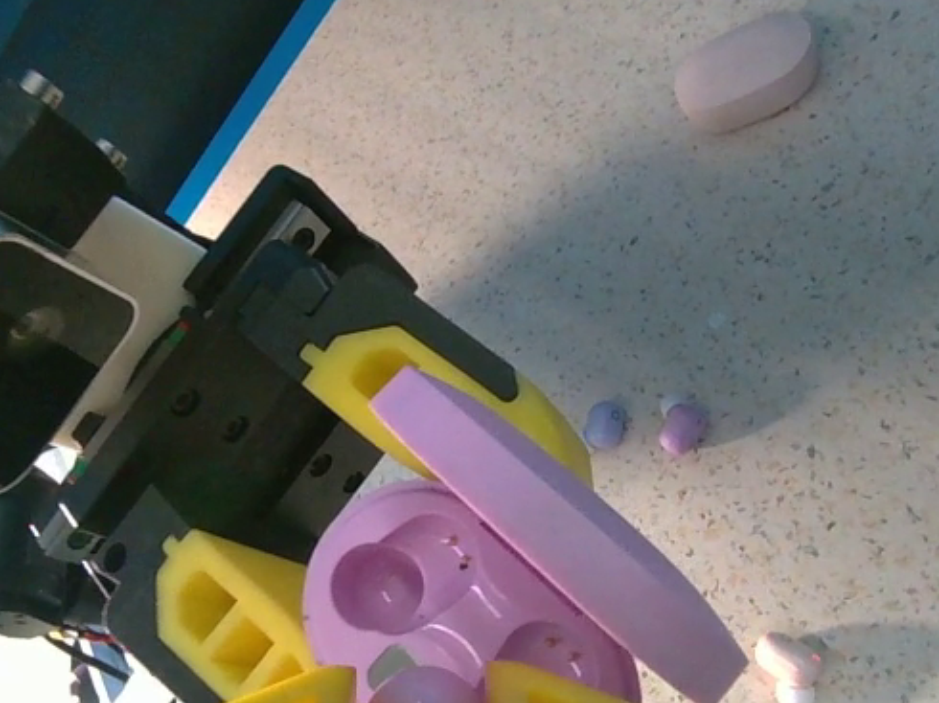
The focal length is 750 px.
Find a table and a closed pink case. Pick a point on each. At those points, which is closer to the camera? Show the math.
Table: pixel (867, 301), depth ≈ 29.5 cm
Closed pink case: pixel (746, 71), depth ≈ 33.2 cm
Compare the depths: 29.5 < 33.2
Closer: table
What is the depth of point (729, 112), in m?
0.339
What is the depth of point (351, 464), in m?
0.186
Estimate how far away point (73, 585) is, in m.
0.431
